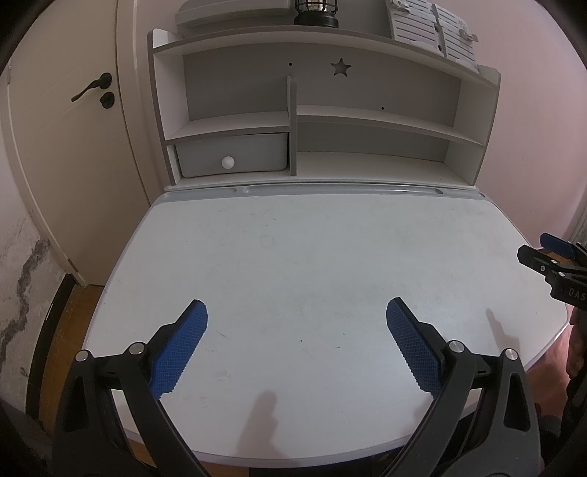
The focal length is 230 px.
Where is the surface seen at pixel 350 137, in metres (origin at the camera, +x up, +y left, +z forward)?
(0.260, -0.145, 0.526)

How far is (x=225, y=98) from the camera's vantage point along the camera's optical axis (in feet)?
1.446

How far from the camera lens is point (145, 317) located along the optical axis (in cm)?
20.7

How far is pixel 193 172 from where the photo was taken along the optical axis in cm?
43.3

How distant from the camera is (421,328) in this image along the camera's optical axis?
3.07 inches

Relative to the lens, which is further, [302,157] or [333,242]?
[302,157]

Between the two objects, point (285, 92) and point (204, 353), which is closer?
point (204, 353)

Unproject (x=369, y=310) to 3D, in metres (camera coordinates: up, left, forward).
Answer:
(-0.076, -0.081, 0.223)

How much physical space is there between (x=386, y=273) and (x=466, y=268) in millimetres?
139

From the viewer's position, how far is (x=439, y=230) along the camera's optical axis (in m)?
0.320

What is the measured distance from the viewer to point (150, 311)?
21.3cm

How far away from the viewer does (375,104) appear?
0.464 meters

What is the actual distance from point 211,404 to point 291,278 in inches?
6.40

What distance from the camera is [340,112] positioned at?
404 millimetres

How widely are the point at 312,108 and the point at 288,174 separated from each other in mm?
156

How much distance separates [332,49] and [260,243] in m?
0.460

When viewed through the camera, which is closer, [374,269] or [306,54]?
[374,269]

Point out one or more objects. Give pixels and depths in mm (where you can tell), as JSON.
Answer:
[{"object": "small drawer", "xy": [230, 156], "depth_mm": 416}, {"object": "door", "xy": [66, 128]}]
